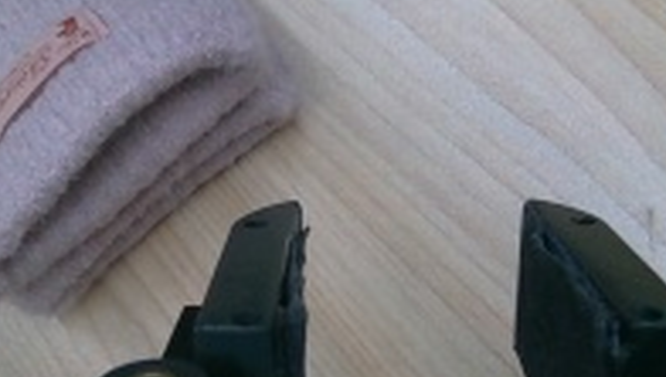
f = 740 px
- How big is the depth gap between the surface at (185, 154) and the surface at (66, 174)?
- ~0.022 m.
